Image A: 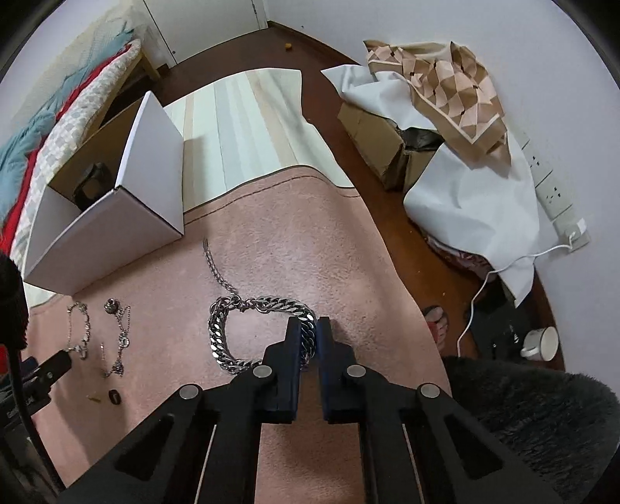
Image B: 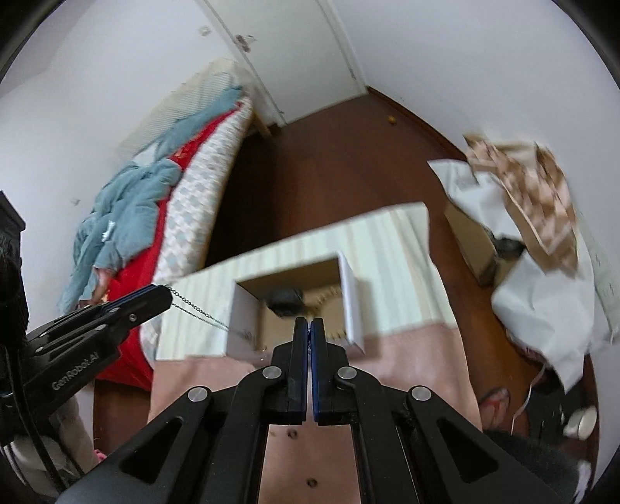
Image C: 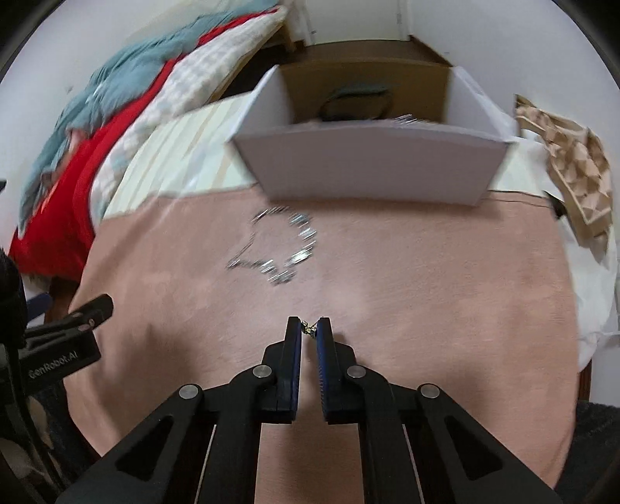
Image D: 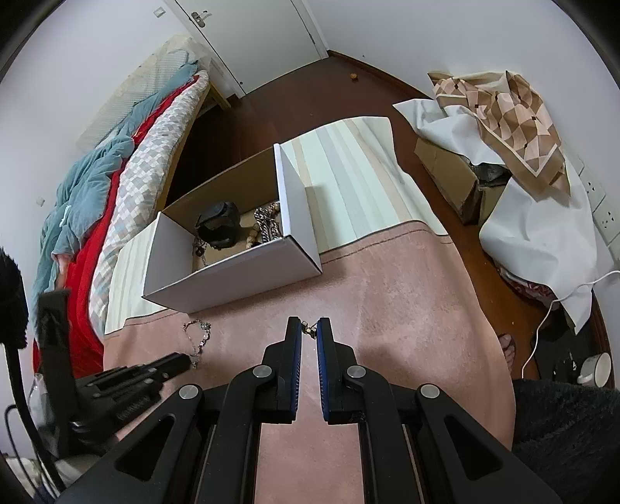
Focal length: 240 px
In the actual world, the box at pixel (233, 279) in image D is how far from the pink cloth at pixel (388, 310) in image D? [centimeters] 13.3
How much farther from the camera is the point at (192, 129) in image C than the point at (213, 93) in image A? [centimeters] 6.6
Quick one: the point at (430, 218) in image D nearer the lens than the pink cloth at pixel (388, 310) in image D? No
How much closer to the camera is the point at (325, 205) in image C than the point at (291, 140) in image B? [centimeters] 157.2
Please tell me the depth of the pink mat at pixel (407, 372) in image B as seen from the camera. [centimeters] 25.5
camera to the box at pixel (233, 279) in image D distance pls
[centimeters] 20.1
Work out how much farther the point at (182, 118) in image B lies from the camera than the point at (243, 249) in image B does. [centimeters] 43.6
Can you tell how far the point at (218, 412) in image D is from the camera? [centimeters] 6.4
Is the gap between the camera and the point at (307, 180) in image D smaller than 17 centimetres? No
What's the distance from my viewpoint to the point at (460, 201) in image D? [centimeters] 51.6
